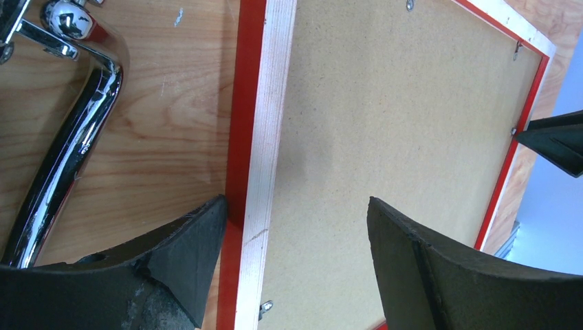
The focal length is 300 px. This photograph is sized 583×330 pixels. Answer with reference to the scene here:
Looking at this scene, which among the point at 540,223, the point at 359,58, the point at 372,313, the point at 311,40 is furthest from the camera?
the point at 540,223

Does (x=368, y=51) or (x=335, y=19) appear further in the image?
(x=368, y=51)

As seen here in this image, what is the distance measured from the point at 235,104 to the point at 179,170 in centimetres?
3.9

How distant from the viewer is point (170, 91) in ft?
0.395

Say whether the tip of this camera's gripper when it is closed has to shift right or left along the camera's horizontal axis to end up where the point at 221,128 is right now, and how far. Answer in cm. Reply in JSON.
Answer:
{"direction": "left", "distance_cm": 3.4}

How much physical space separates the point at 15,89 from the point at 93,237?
5.9 cm

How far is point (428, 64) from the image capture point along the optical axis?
224 mm

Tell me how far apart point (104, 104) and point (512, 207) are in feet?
2.327

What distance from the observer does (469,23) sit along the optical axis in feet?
0.800

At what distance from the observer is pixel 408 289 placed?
94 millimetres

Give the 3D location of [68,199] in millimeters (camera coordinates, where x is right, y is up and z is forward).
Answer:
(-82, -11, 105)

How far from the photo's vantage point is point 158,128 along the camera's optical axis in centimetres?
12.2

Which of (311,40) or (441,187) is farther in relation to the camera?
(441,187)

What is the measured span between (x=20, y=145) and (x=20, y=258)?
0.125 feet

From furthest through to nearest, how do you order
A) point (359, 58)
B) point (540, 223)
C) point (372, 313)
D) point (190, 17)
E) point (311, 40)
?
point (540, 223)
point (372, 313)
point (359, 58)
point (311, 40)
point (190, 17)

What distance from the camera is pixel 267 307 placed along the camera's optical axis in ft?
0.626

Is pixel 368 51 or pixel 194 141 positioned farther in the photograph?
pixel 368 51

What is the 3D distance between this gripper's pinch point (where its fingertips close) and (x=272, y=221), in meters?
0.029

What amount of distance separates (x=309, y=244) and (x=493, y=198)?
377mm

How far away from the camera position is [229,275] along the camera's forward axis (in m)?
0.159

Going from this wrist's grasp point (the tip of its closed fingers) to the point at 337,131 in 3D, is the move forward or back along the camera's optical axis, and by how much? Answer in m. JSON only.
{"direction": "forward", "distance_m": 0.034}

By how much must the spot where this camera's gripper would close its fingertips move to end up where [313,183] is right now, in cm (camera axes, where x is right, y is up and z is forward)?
(1.2, 0.8, 3.4)

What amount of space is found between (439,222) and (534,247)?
57.6cm

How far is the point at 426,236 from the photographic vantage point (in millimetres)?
95

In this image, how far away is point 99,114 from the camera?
9.9cm

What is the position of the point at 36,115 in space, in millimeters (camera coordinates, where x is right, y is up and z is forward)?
(-85, 17, 96)

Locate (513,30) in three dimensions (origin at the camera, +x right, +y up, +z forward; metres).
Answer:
(0.215, 0.136, 0.291)
